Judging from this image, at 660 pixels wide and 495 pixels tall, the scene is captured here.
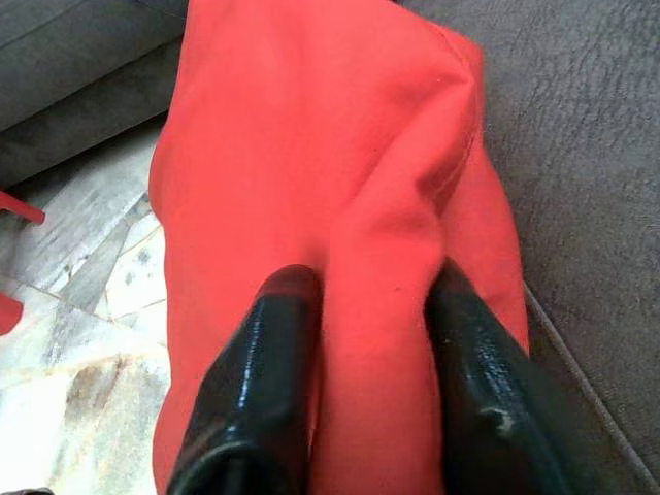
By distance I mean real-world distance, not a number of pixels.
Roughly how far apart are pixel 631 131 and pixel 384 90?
7.6cm

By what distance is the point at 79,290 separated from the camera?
0.833m

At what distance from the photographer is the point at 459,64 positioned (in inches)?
3.71

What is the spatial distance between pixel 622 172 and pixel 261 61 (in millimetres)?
116

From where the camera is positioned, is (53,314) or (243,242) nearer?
(243,242)

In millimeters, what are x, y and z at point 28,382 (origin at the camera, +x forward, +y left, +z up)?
(752, 544, -256)

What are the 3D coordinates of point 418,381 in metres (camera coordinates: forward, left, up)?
(0.063, -0.014, -0.021)

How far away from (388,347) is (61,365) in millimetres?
865

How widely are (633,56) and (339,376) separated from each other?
0.436ft

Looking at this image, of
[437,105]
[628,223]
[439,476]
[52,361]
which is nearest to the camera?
[439,476]

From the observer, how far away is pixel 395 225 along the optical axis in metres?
0.076

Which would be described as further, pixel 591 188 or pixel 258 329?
pixel 591 188

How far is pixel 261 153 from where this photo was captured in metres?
0.130

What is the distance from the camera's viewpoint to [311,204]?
0.104 m

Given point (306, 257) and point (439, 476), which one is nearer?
point (439, 476)

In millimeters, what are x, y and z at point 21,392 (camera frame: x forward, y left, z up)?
(746, 551, -272)

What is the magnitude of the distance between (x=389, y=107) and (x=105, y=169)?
1.113 meters

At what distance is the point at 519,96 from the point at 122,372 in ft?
2.403

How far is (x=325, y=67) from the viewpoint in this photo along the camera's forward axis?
0.357ft

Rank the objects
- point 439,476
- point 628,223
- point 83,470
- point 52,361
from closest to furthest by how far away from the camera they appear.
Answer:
1. point 439,476
2. point 628,223
3. point 83,470
4. point 52,361

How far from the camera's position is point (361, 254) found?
7.3 centimetres

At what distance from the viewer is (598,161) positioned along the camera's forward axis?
0.120 m

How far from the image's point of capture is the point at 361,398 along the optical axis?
2.47 inches
